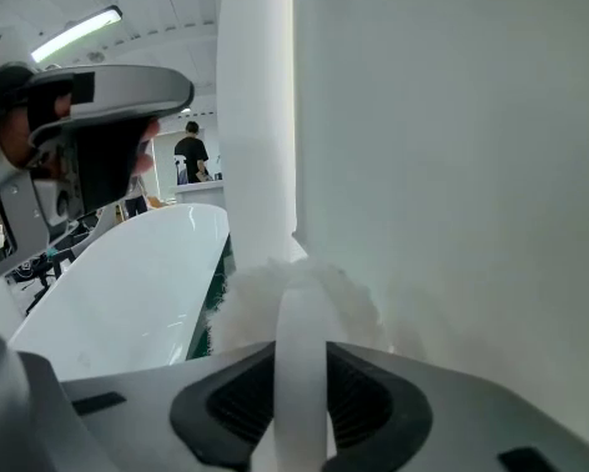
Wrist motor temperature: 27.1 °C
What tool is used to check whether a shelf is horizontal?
A spirit level

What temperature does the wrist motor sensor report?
The wrist motor sensor reports 27.1 °C.

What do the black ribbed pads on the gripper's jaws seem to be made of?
Rubber or soft plastic

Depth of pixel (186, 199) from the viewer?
About 129.6 centimetres

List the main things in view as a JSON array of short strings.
["gripper jaws", "white brush-like object", "glossy white curved surface", "white wall or panel", "grey and black device", "person in dark clothes", "ceiling light"]

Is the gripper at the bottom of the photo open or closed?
Closed on an object

